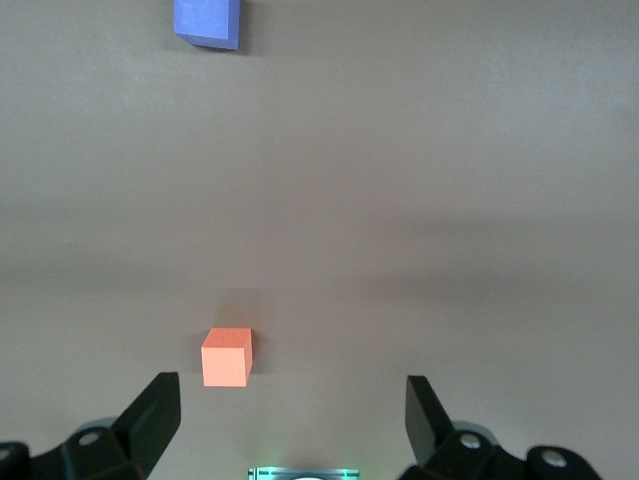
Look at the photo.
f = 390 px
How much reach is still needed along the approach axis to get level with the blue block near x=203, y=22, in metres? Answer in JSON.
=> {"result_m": 0.293}
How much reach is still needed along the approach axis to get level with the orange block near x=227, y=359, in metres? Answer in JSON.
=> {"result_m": 0.365}
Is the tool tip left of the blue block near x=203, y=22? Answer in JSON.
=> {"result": false}
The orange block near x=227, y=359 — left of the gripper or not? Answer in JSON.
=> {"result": true}
